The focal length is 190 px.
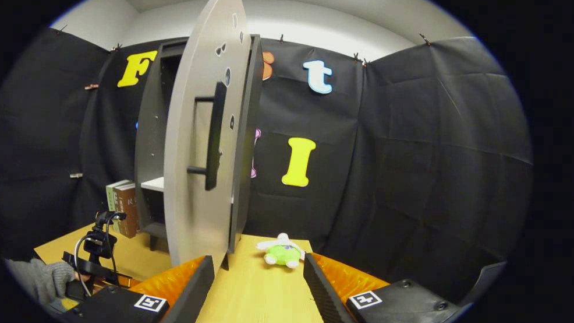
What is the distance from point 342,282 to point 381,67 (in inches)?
48.05

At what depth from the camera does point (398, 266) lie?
616mm

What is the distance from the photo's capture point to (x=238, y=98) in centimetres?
42.5

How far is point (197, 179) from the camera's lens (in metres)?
0.227

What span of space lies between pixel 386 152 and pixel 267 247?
0.766 meters

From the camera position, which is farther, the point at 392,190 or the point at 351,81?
the point at 351,81

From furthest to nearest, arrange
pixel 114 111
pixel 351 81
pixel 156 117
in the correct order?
pixel 351 81 → pixel 114 111 → pixel 156 117

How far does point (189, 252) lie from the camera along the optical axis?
7.96 inches

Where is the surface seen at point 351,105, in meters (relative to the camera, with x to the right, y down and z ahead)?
(0.404, -0.386, 1.043)

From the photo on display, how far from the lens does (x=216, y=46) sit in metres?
0.219

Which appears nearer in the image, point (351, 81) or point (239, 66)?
point (239, 66)

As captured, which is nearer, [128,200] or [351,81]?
[128,200]

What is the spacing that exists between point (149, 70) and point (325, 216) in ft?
4.780

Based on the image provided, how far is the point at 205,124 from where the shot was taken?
0.236m

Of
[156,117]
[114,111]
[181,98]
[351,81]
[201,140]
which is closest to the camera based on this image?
[181,98]

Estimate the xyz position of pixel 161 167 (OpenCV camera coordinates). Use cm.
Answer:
(-46.0, 2.0, 57.5)

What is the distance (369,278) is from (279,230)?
105.3 cm

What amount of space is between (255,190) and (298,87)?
69.2 centimetres

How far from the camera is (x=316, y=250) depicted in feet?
3.758

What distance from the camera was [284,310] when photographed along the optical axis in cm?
39.1

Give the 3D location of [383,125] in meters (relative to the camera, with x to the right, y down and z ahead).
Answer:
(0.527, -0.221, 0.892)

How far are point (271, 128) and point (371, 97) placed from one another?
0.643 metres

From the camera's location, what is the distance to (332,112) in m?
1.030
